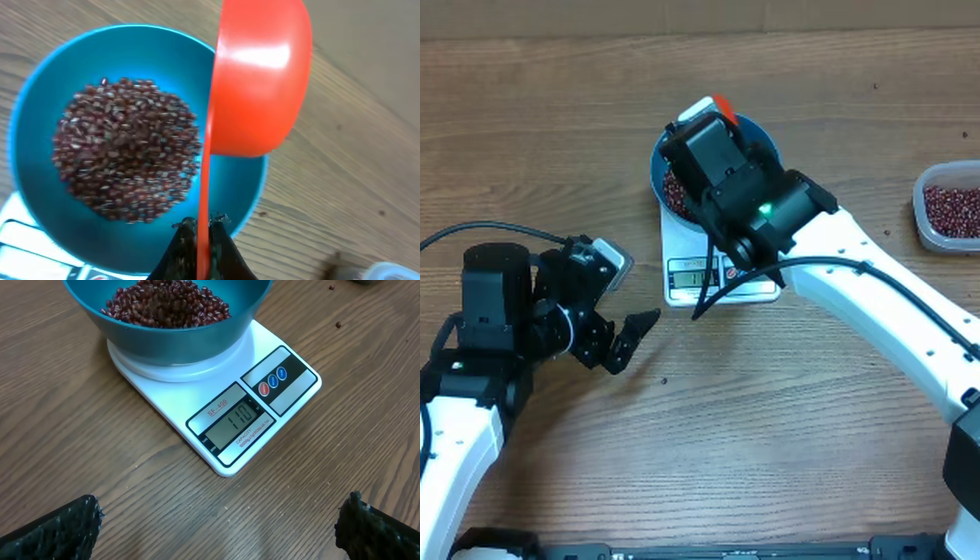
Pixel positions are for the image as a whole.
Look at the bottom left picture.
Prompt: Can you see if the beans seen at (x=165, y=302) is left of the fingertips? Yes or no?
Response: Yes.

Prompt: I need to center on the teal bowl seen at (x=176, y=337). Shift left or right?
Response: Pretty sure it's left.

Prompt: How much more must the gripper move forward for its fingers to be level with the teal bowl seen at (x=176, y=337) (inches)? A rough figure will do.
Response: I'd say 4 in.

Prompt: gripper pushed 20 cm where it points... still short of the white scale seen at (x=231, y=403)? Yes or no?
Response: No.

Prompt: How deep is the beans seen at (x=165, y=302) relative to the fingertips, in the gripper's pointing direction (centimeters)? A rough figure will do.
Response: That'd be 20 cm.

